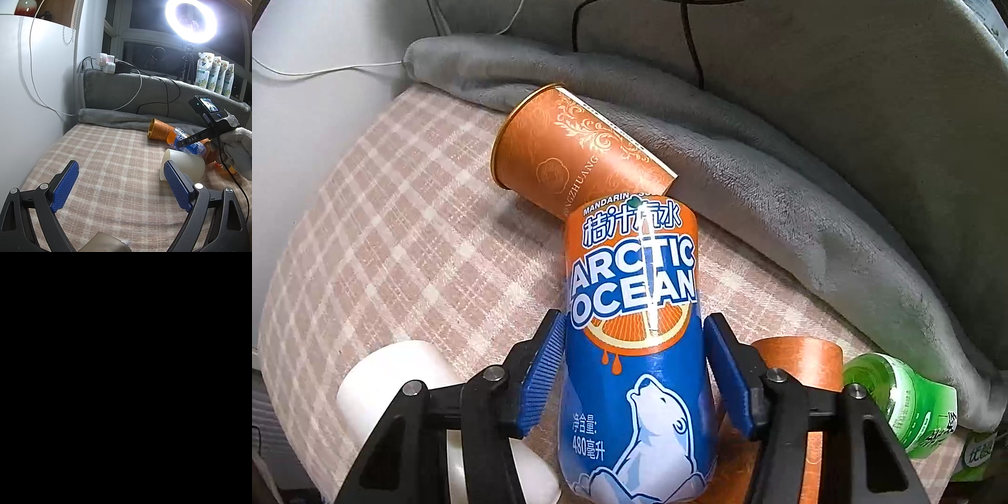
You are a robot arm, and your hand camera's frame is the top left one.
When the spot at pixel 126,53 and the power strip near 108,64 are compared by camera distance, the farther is the spot at pixel 126,53.
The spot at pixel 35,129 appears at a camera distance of 0.28 metres.
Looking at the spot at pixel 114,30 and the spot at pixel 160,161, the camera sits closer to the spot at pixel 160,161.
